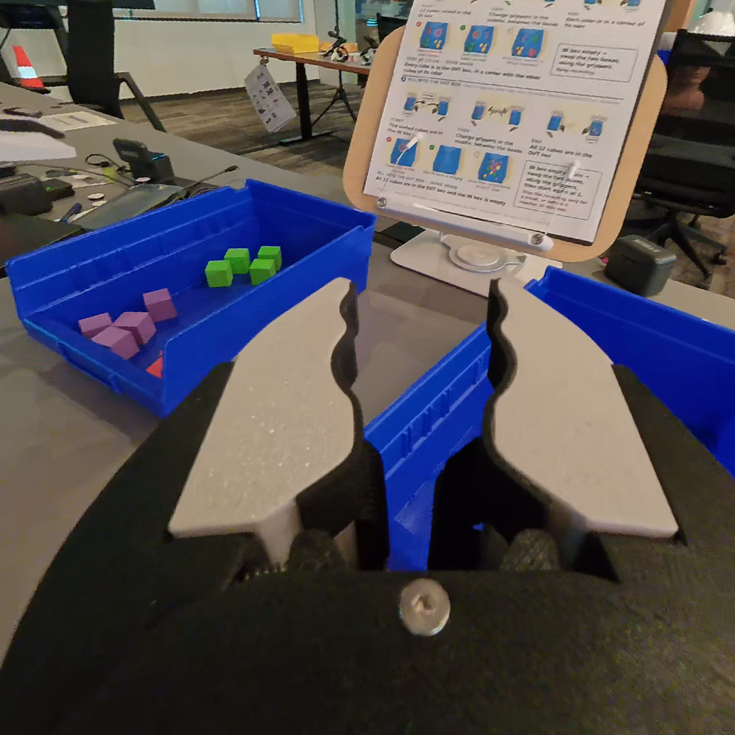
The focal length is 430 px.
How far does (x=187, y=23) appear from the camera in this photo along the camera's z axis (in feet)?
14.949

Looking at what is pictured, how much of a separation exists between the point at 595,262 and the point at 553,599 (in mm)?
672

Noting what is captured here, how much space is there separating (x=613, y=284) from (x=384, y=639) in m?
0.635

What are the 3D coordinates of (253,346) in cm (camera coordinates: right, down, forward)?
(-2.5, -0.6, 10.2)

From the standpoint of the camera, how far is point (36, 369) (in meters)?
0.467

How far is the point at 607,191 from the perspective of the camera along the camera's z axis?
0.400 metres

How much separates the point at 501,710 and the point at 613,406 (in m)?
0.054

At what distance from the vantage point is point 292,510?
7.0cm

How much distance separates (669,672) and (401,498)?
0.289 m

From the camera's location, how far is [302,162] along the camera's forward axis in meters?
3.220

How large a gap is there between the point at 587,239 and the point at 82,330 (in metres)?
0.524

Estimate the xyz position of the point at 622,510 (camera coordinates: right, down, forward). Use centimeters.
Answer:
(3.9, 2.1, 6.3)

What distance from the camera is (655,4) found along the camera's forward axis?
36.2 cm

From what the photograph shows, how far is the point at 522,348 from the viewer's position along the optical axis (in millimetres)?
94

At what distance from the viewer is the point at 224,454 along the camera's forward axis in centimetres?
7.9

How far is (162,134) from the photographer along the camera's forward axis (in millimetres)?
1241

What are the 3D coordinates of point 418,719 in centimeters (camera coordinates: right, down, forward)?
(0.6, 3.4, 4.6)
